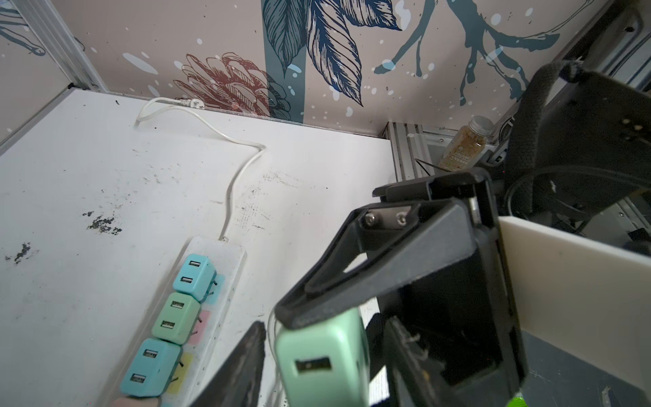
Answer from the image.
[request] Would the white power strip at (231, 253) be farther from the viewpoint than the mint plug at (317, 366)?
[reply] Yes.
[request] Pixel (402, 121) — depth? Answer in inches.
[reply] 23.0
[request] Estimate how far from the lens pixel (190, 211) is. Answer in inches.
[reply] 15.0
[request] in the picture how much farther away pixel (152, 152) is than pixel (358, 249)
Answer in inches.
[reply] 12.1
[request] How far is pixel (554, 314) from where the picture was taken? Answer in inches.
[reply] 3.7
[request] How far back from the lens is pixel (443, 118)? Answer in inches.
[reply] 22.5
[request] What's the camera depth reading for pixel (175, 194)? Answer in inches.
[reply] 15.5
